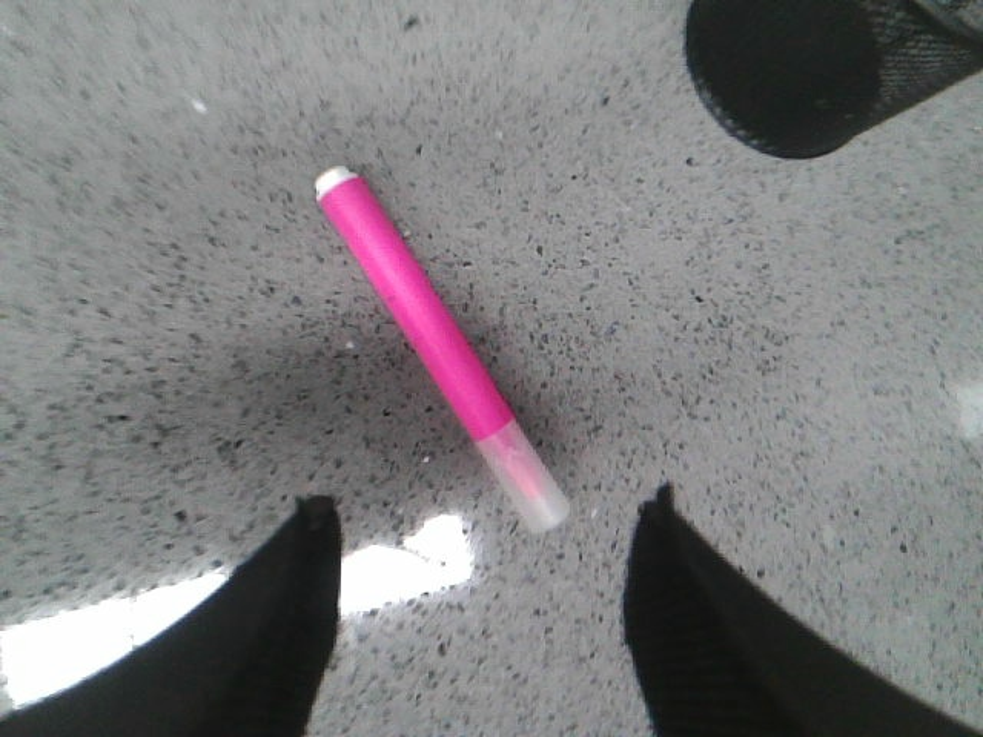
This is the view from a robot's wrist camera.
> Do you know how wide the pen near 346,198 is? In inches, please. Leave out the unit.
0.6
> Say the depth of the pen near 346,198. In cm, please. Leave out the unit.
23.2
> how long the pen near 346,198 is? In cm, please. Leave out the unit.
13.3
